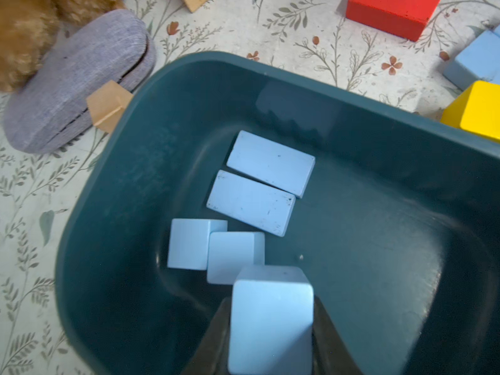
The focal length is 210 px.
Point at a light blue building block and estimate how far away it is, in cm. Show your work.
Position in the image: (273, 292)
Opposite edges: (230, 320), (312, 322)
Size in the image = sqrt((312 - 230)^2 + (322 - 320)^2) = 82 px
True size: about 2.8 cm
Distance = focal length * true size / size in the image = 210 * 2.8 / 82 = 7.2 cm
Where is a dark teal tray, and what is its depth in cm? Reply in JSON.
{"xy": [438, 239], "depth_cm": 13.0}
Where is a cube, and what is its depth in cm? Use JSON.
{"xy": [235, 248], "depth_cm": 12.3}
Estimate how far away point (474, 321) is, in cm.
12.0
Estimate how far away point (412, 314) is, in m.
0.127
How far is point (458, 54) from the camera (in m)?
0.139
